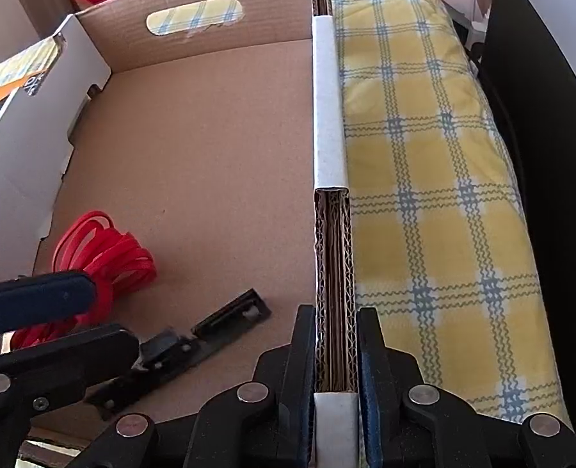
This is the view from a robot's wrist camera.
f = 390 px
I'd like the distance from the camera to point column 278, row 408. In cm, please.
About 8.0 cm

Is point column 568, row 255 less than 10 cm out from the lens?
No

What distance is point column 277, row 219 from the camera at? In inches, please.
About 7.0 in

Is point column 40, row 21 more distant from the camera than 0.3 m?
Yes

